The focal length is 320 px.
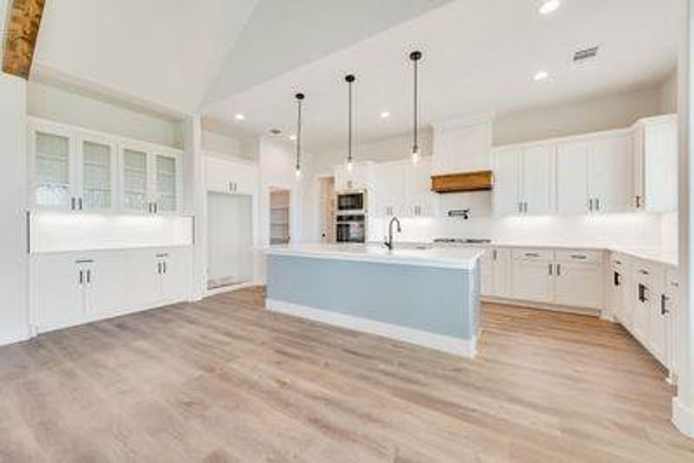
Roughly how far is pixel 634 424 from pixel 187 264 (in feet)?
18.0

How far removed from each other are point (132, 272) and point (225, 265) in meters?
1.98

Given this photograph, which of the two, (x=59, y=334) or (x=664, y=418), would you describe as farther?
(x=59, y=334)

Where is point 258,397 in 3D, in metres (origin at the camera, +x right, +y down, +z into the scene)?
(-0.63, 1.19, 2.27)

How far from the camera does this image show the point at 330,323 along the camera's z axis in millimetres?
3914

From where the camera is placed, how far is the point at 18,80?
11.4ft

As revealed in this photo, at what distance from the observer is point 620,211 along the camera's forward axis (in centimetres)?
425

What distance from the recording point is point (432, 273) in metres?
3.14

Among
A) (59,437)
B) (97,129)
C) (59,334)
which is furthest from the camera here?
(97,129)

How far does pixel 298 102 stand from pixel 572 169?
4065 millimetres

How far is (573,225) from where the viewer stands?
190 inches

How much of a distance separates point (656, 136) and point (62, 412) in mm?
6280

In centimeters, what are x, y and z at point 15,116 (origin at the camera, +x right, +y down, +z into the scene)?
(-360, -125, 345)

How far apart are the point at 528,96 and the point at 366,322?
3.83 m

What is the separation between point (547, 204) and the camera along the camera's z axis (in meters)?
4.70

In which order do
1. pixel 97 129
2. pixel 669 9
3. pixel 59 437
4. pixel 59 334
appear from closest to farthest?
1. pixel 59 437
2. pixel 669 9
3. pixel 59 334
4. pixel 97 129

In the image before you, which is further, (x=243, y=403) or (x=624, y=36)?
(x=624, y=36)

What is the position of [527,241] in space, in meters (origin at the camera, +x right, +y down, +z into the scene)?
(2.91, 0.16, 5.11)

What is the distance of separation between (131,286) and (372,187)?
4286 mm

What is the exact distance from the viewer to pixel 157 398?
2.26 m

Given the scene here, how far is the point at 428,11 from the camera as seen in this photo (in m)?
2.75

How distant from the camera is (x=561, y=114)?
16.0 feet
